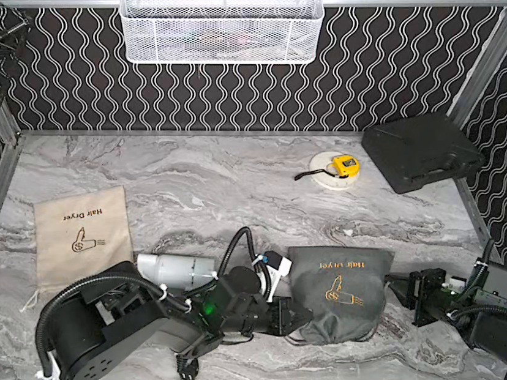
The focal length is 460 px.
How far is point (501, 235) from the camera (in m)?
1.048
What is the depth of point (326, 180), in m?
1.125
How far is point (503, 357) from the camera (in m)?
0.571
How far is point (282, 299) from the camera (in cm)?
78.3
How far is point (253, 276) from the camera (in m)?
0.745
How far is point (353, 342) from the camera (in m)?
0.863
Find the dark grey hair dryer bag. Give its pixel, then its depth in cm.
(339, 290), 88.1 cm
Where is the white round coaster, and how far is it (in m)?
(322, 160), 1.168 m
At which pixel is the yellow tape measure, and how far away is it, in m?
(347, 166), 1.125 m
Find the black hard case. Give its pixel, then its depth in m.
(411, 156), 1.118 m
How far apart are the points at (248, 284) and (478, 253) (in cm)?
60.3
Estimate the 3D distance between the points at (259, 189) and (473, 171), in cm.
52.4
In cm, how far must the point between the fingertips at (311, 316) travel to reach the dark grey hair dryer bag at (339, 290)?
7.9
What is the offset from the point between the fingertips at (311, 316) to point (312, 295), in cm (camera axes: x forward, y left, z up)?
3.6, -1.1, 3.1
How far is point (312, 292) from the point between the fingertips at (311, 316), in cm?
5.8
